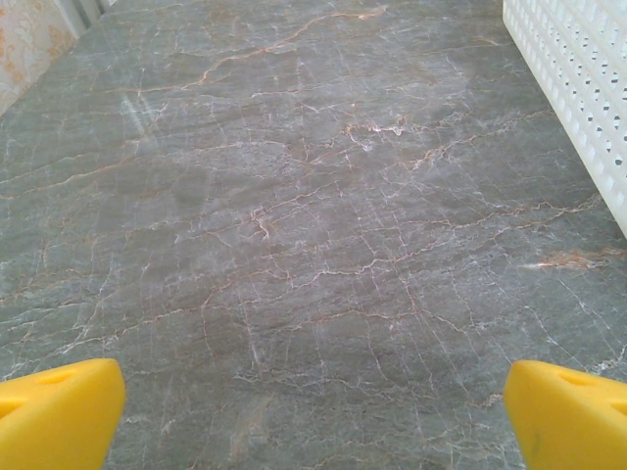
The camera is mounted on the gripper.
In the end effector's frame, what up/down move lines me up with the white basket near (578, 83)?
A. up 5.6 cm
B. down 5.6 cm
A
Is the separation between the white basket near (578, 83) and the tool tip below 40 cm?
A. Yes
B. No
A
